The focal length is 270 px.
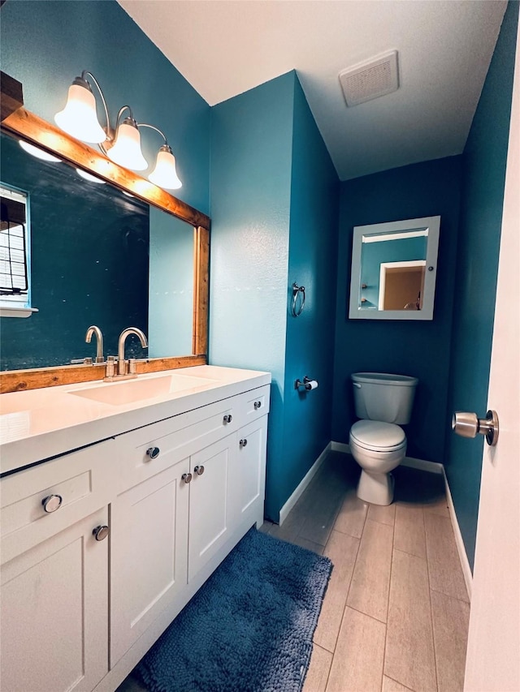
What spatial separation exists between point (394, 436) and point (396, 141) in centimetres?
206

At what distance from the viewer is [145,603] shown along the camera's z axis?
2.75ft

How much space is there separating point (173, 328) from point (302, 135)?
136 centimetres

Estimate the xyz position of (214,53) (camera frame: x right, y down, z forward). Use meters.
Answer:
(-0.23, -1.47, 1.35)

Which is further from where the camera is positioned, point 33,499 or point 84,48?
point 84,48

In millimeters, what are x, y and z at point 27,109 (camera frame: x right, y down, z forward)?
(-780, -795, 903)

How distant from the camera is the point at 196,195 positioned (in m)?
1.62

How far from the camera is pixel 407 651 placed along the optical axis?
94 centimetres

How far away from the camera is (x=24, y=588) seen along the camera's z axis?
56 cm

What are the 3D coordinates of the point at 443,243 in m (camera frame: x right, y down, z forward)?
(1.44, -0.80, 2.11)

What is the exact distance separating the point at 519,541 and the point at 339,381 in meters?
2.14

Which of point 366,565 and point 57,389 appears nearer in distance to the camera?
point 57,389

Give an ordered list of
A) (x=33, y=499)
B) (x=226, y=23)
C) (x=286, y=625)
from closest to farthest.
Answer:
(x=33, y=499)
(x=286, y=625)
(x=226, y=23)

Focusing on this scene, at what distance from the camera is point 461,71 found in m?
1.40

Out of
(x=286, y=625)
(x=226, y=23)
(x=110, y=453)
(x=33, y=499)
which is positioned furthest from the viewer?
(x=226, y=23)

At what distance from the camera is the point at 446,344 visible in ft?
6.98

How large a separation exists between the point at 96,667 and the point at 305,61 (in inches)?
97.3

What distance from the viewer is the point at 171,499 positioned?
0.91m

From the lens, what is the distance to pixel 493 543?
1.63 ft

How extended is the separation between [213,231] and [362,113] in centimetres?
119

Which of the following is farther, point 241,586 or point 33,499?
point 241,586

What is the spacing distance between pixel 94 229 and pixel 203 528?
1333 mm

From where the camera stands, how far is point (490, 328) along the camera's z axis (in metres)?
1.08
